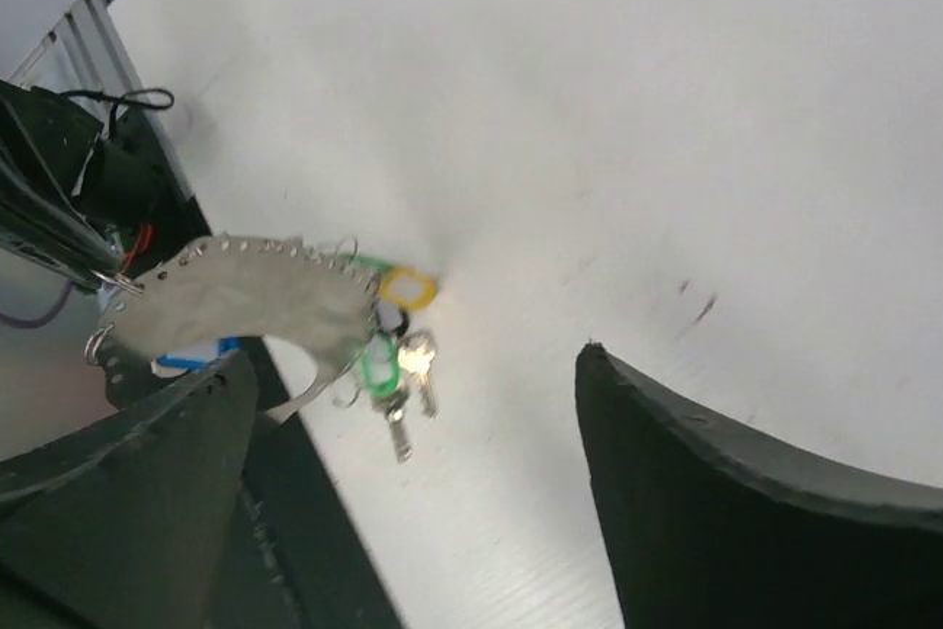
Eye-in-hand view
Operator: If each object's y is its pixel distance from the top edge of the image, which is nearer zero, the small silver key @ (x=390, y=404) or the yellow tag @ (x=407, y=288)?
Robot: the yellow tag
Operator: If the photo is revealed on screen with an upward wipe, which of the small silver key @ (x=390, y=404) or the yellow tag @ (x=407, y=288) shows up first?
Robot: the small silver key
